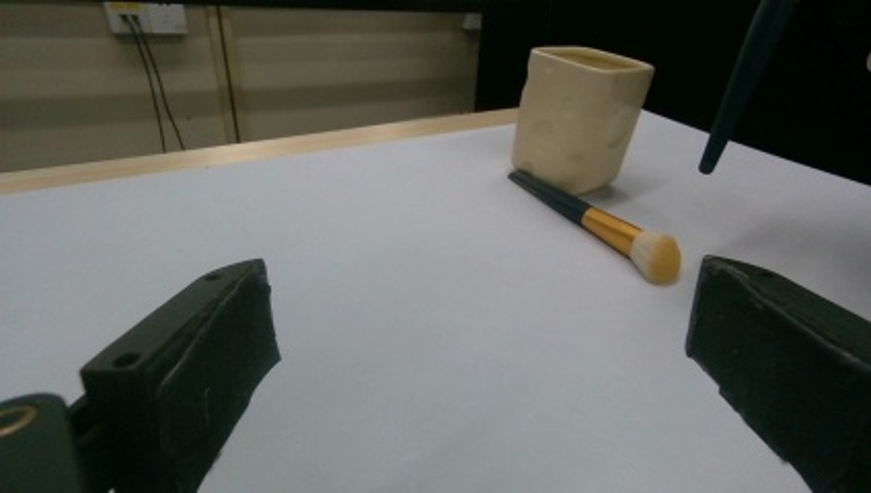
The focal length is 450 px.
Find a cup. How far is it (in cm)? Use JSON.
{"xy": [584, 89], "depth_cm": 33.2}
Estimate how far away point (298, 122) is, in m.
1.508
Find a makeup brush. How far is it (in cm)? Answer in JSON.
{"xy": [648, 247], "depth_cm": 29.3}
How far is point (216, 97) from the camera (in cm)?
131.9
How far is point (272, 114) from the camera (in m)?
1.446
